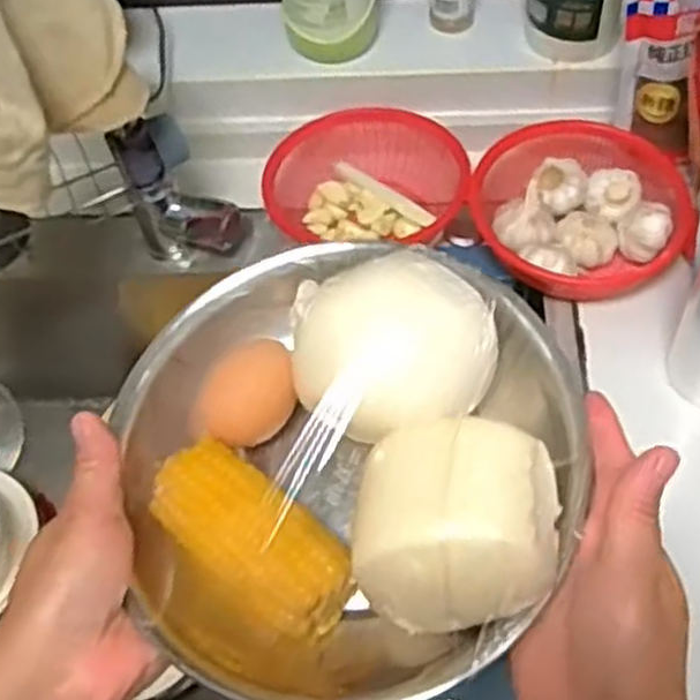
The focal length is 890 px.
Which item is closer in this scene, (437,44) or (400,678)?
(400,678)

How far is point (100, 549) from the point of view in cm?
37.4

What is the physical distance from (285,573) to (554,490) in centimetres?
11.8

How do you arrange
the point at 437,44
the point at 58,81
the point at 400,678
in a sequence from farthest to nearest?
the point at 437,44 → the point at 58,81 → the point at 400,678

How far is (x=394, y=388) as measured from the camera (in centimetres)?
38.3

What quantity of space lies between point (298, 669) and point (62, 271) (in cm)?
57.7

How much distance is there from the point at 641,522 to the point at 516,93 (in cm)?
55.5

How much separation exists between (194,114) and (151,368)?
436 millimetres

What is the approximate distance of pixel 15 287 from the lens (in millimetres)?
876

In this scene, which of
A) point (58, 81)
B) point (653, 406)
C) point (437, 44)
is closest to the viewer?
point (58, 81)

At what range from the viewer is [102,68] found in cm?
59.0

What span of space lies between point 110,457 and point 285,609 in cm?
10.4

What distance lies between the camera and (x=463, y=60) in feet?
2.647

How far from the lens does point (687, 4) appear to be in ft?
2.148

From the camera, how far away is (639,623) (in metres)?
0.310

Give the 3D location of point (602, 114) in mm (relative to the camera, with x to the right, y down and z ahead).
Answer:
(227, -209, 776)

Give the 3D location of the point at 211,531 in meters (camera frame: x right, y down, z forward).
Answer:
(-0.057, 0.077, 0.387)

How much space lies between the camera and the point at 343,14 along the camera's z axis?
0.741 metres

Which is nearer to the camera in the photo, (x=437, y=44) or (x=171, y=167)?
(x=171, y=167)

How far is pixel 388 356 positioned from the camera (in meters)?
0.382

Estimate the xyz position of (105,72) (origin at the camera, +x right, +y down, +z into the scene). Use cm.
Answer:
(-15.2, -17.7, 59.3)

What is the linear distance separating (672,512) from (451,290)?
405mm
